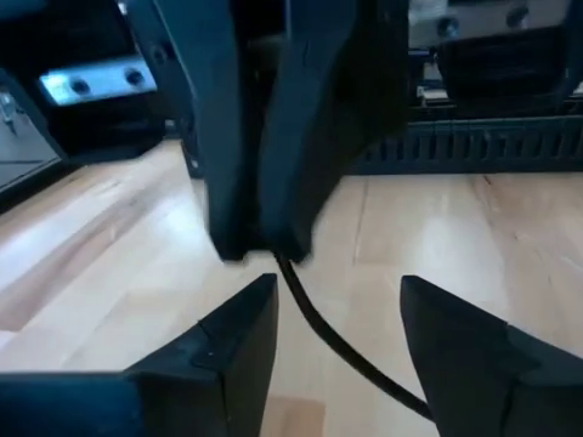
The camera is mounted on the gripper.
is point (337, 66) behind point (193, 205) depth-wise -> No.
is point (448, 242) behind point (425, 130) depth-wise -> No.
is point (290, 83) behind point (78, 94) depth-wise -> No.
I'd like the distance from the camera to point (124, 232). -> 0.336 meters.
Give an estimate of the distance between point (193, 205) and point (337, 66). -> Around 0.301 meters, point to point.
